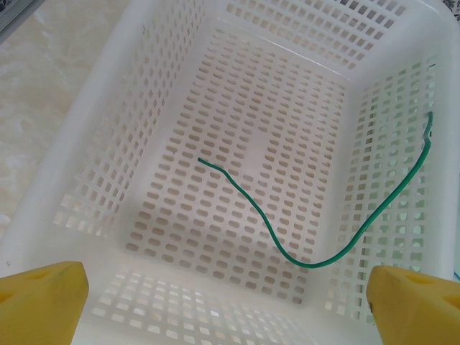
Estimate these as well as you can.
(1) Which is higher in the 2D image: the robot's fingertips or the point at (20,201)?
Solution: The point at (20,201)
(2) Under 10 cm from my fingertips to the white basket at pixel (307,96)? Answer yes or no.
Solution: No
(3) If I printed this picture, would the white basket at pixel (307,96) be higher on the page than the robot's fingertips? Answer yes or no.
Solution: Yes
